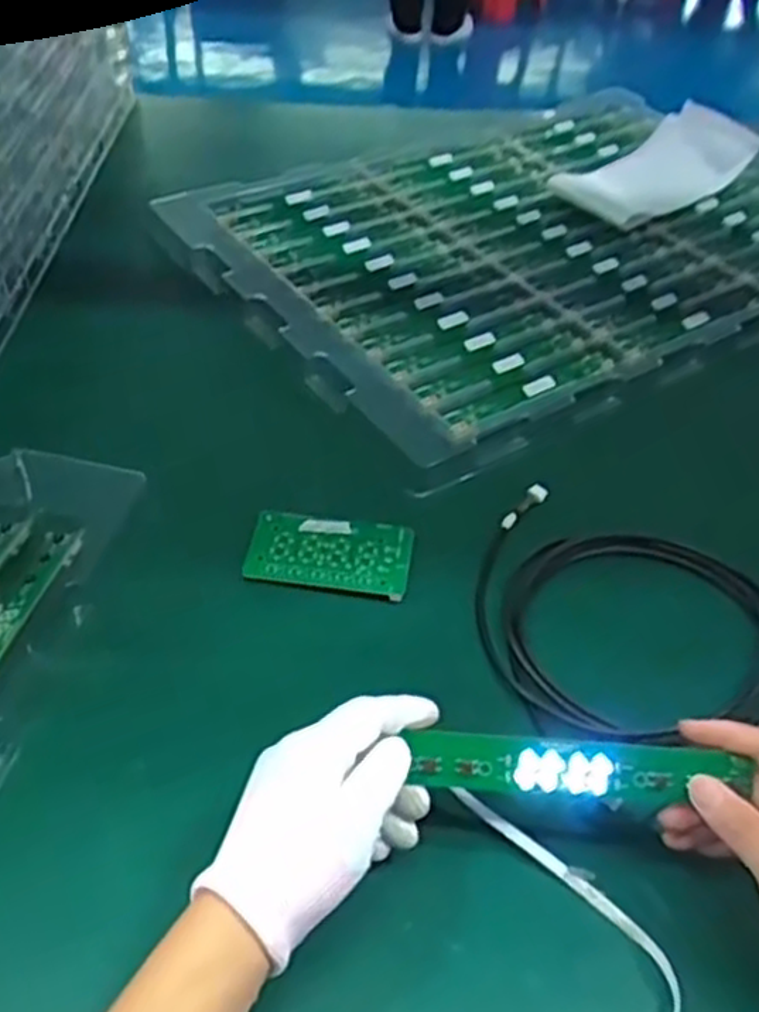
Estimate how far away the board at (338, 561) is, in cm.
61.9
